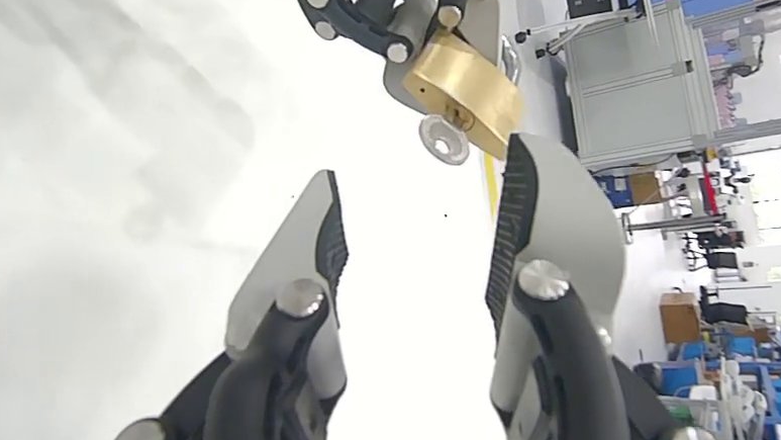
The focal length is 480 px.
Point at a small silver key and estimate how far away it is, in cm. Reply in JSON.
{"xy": [443, 138], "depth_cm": 19.7}
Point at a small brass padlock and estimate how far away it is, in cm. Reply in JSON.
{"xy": [470, 91], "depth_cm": 17.9}
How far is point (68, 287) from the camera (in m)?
0.194
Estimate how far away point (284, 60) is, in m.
0.314
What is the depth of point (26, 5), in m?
0.199
